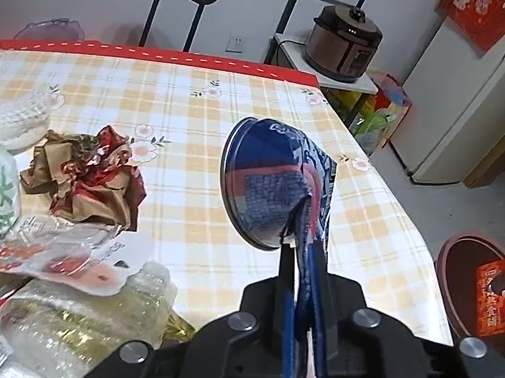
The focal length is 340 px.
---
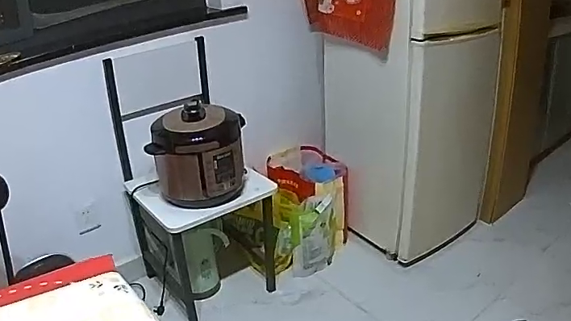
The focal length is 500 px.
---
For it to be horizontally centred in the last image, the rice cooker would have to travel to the right.
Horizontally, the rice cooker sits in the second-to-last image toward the right.
